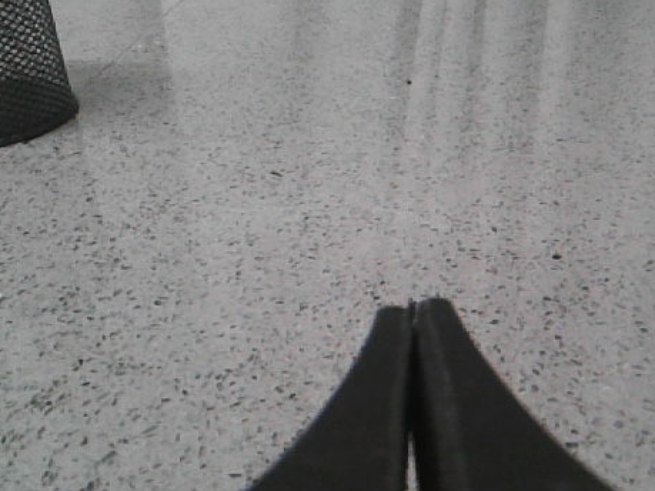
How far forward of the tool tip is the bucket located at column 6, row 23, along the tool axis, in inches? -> 8.4in
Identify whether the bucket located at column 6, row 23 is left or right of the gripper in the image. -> left
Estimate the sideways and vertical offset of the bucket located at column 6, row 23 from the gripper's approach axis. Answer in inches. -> 6.9in left / 0.8in up
